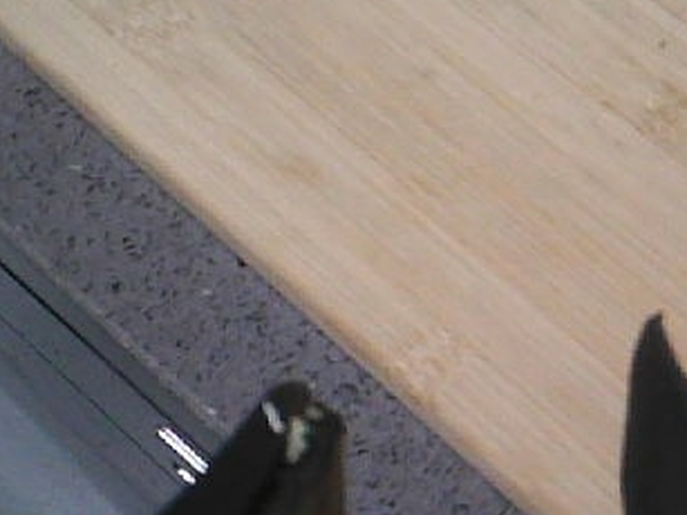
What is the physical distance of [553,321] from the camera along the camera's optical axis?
0.304 m

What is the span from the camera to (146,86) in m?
0.332

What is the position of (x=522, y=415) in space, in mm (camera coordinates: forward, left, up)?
(294, -47, -42)

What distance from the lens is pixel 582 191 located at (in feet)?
1.051

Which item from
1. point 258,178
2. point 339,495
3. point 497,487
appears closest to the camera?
point 339,495

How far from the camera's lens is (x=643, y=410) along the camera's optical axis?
0.336ft

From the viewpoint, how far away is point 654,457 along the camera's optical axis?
9.9 cm

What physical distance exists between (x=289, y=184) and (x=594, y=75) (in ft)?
0.335

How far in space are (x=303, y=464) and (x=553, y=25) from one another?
0.888 feet

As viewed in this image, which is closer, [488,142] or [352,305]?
[352,305]

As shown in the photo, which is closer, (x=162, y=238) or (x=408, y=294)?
(x=408, y=294)

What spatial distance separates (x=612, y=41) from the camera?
342mm

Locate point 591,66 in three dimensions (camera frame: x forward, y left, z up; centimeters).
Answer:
(33.8, -7.8, 6.0)

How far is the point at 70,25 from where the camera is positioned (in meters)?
0.339

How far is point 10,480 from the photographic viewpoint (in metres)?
1.200

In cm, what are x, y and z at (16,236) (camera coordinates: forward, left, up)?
(32.8, 9.3, 0.7)

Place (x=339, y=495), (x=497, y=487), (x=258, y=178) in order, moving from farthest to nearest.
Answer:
(x=258, y=178), (x=497, y=487), (x=339, y=495)

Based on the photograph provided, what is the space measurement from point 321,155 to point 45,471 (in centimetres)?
96.0

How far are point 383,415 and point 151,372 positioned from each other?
65 mm

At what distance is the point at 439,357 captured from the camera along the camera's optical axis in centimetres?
30.0

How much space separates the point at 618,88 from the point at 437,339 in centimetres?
10.2

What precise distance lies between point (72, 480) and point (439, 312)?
96.6cm
